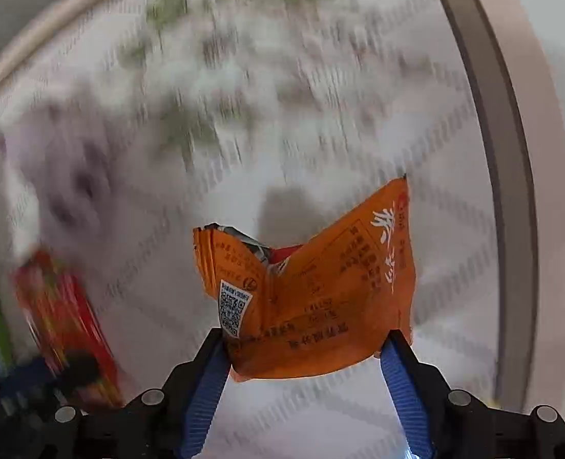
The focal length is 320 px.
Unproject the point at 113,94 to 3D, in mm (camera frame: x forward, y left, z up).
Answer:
(148, 95, 77)

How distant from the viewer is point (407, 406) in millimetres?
74

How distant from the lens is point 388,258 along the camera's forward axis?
9.1cm

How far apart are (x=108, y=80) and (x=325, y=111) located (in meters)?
0.13

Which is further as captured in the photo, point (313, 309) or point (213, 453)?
point (213, 453)

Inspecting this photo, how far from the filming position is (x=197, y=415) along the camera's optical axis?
7.1 cm

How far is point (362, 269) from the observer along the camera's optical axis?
0.298 ft

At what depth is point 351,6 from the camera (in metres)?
0.12

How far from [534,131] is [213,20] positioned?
16.3cm

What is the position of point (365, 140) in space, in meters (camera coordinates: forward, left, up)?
(0.123, -0.033, 0.037)

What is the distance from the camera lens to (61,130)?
0.521 feet

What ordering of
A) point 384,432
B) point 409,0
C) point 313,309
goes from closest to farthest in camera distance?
1. point 313,309
2. point 409,0
3. point 384,432

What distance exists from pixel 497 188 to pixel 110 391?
246mm

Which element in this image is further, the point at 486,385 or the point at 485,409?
the point at 486,385

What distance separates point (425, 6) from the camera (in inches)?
4.33

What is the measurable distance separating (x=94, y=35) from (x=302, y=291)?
20.4 centimetres

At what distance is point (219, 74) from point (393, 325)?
0.425ft

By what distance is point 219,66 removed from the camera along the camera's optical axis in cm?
13.4

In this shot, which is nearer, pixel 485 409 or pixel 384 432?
pixel 485 409

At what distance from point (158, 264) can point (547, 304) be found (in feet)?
0.64

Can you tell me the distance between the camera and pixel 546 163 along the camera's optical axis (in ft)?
0.34

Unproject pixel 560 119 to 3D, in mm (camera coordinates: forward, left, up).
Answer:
(100, -130, 57)

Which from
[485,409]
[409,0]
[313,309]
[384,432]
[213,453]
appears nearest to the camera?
[485,409]
